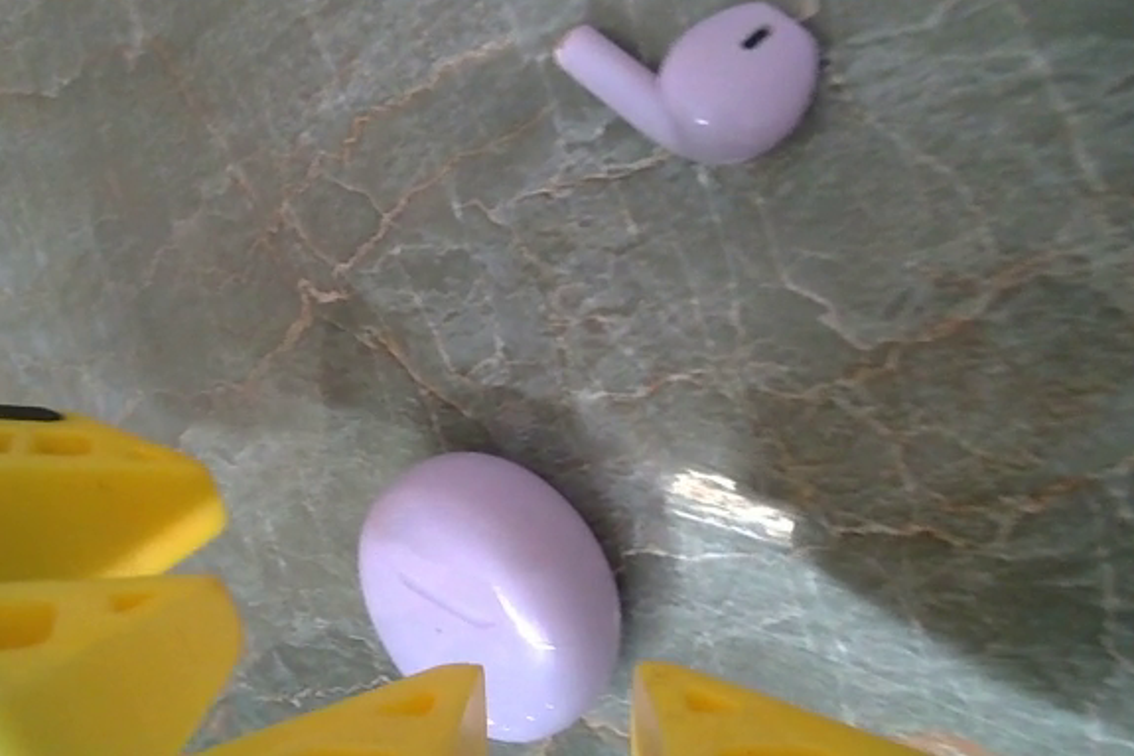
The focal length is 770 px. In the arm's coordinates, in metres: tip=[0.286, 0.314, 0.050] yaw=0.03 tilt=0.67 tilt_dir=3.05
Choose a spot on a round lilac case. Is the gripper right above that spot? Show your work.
Round lilac case: at (484, 571)
Going straight down, the gripper lands at: (688, 578)
Error right in the picture ≈ -0.023 m
Error up in the picture ≈ 0.002 m
Picture right, in the arm's axes = (cos(yaw), sin(yaw)) = (cos(0.03), sin(0.03)) = (1.000, 0.030)
Picture up, in the arm's axes = (-sin(yaw), cos(yaw)) = (-0.030, 1.000)
Move = error right · picture right + error up · picture up = -0.023 · (1.000, 0.030) + 0.002 · (-0.030, 1.000) = (-0.023, 0.001) m
Target = tip + move = (0.286, 0.314) + (-0.023, 0.001) = (0.263, 0.315) m
Distance to move = √((-0.023)² + 0.001²) = 0.023 m
Lined up (within 0.02 m)? 0.023 ≥ 0.02, so no
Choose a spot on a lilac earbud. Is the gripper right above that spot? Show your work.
Lilac earbud: at (730, 91)
Going straight down, the gripper lands at: (688, 578)
Error right in the picture ≈ 0.006 m
Error up in the picture ≈ 0.068 m
Picture right, in the arm's axes = (cos(yaw), sin(yaw)) = (cos(0.03), sin(0.03)) = (1.000, 0.030)
Picture up, in the arm's axes = (-sin(yaw), cos(yaw)) = (-0.030, 1.000)
Move = error right · picture right + error up · picture up = 0.006 · (1.000, 0.030) + 0.068 · (-0.030, 1.000) = (0.004, 0.068) m
Target = tip + move = (0.286, 0.314) + (0.004, 0.068) = (0.290, 0.382) m
Distance to move = √(0.004² + 0.068²) = 0.068 m
Lined up (within 0.02 m)? 0.068 ≥ 0.02, so no
